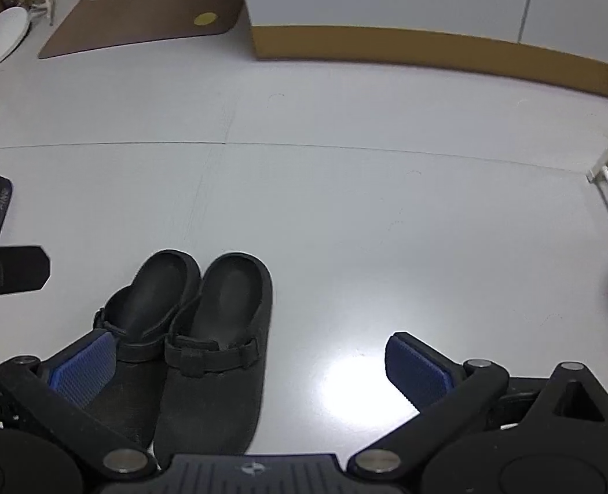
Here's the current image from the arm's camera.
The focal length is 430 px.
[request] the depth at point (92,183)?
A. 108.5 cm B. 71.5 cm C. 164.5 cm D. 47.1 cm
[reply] B
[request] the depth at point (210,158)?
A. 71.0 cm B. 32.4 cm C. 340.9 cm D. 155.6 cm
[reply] A
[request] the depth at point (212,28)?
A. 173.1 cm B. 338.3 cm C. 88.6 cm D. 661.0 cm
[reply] C
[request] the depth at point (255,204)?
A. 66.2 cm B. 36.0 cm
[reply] A
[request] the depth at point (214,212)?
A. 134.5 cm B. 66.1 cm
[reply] B
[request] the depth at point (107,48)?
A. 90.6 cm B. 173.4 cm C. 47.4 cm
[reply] A
